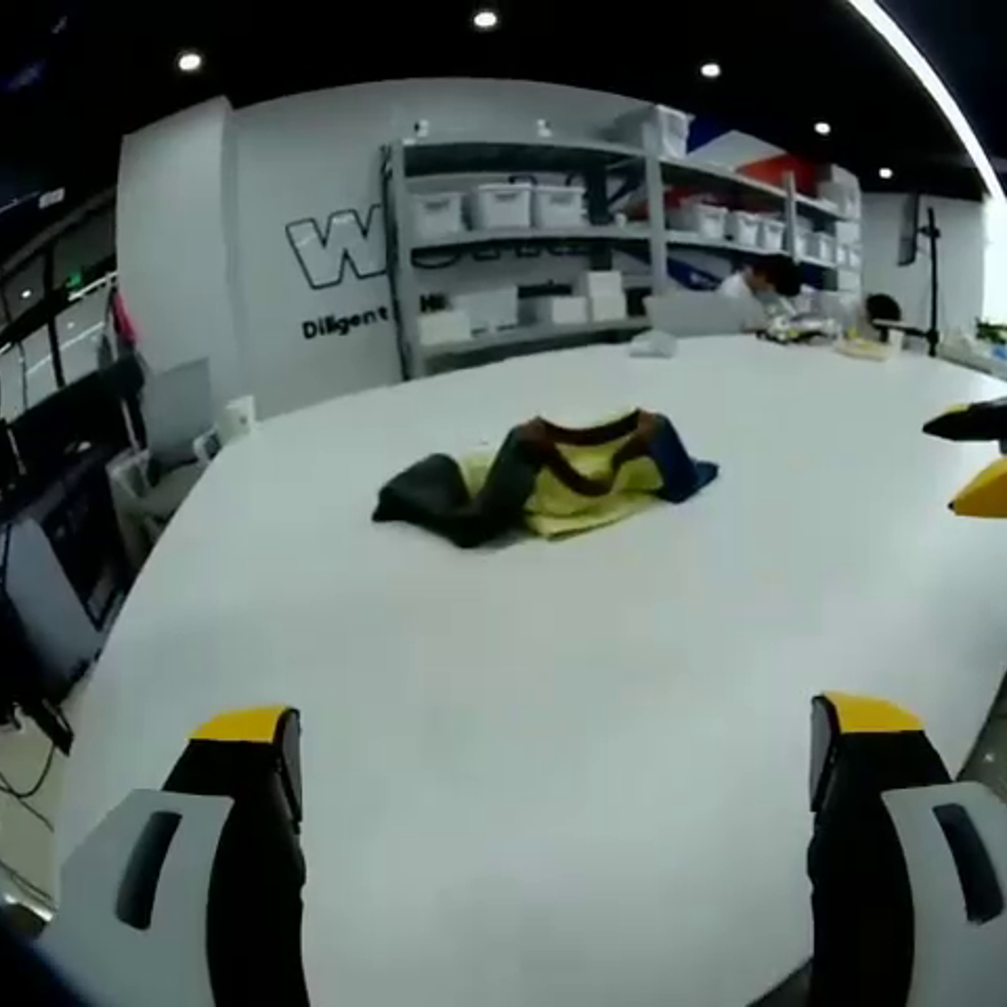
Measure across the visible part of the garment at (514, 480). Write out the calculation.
True size ≈ 30.2 cm
Endpoints: (380, 497), (692, 459)
Size in the image = √((692 - 380)² + (497 - 459)²) = 314 px
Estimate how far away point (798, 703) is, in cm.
20.0
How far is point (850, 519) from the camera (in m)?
0.35
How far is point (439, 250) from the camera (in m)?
2.33
